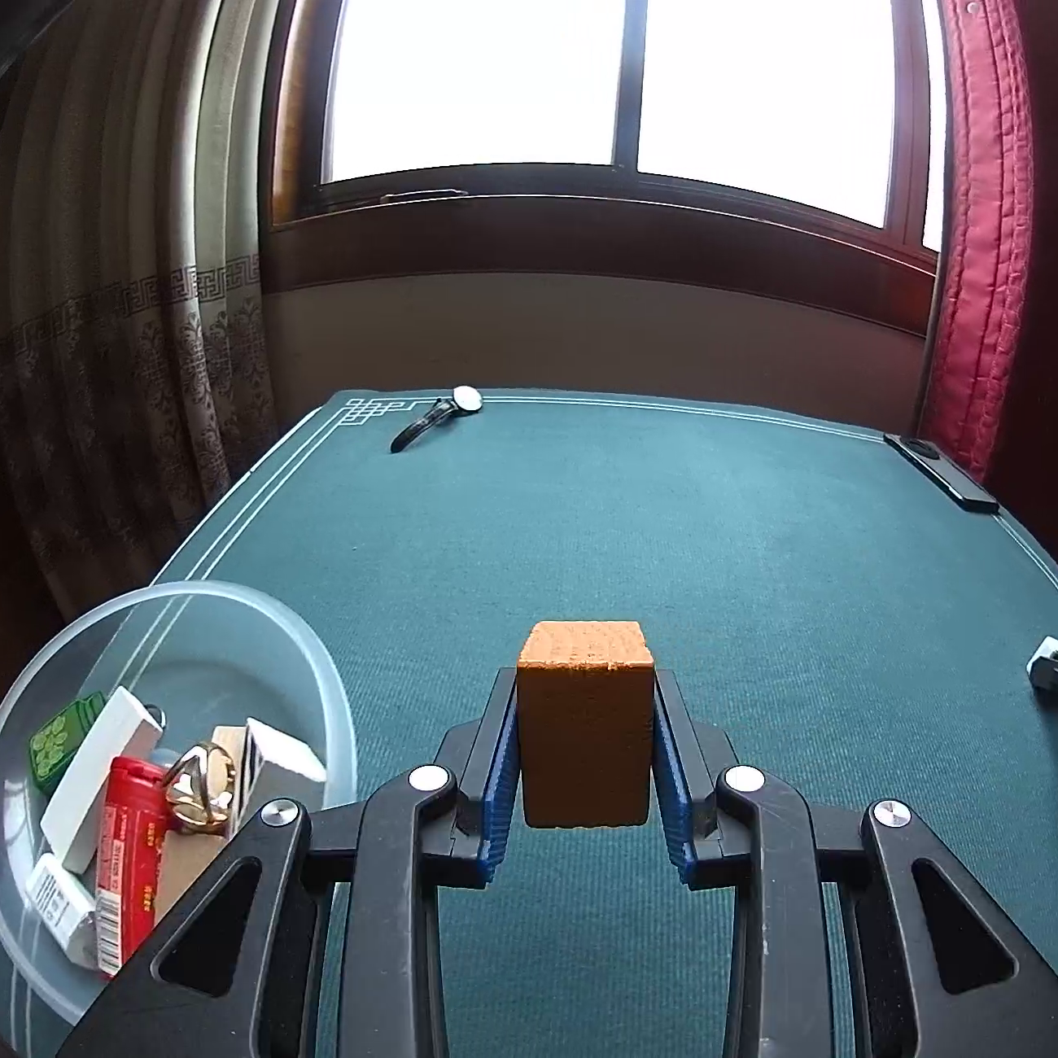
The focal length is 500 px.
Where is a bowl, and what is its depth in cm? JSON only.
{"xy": [212, 652], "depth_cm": 21.1}
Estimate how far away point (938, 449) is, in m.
0.537
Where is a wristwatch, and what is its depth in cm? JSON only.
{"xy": [465, 398], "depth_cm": 47.3}
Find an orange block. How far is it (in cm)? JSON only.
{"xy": [583, 674], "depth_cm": 9.6}
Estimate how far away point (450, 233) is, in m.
0.583
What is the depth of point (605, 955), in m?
0.127
